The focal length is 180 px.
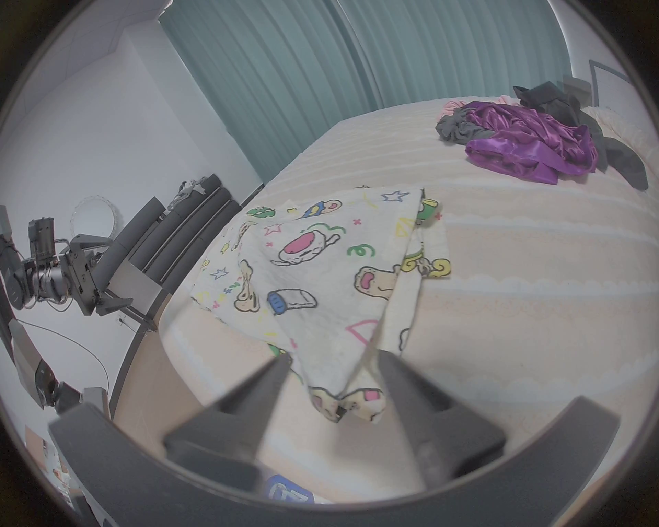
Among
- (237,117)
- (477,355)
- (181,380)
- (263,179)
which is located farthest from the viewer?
(263,179)

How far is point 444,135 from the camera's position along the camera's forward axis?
24.9 cm

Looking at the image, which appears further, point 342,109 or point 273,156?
point 273,156

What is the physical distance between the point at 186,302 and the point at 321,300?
29.9 centimetres

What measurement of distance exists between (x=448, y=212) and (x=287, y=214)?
21.8cm

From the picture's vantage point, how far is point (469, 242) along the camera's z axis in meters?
0.134

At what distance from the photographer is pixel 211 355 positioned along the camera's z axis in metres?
0.165

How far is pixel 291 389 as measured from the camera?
0.378 ft

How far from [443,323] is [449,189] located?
172 millimetres

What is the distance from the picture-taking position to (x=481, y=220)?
0.467 ft

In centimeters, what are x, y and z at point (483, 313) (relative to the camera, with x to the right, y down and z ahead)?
(10.7, 3.4, 9.7)

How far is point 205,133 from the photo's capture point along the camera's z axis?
134.3 centimetres

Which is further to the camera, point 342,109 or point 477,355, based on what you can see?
point 342,109

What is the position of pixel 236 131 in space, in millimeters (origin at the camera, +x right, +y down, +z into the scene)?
(-1030, -1479, 1557)

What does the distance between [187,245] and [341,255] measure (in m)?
1.803

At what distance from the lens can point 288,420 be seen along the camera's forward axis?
10.0cm

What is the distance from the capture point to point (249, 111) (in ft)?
4.467

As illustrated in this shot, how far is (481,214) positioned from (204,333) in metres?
0.353

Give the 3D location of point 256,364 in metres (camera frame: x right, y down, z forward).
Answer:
(-0.065, 0.090, 0.139)

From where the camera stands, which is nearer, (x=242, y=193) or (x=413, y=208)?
(x=413, y=208)

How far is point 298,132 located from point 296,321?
1.947 m

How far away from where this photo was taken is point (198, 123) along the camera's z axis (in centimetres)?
125.1

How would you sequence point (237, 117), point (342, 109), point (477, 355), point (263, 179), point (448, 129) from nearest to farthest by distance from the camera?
point (477, 355)
point (448, 129)
point (342, 109)
point (237, 117)
point (263, 179)
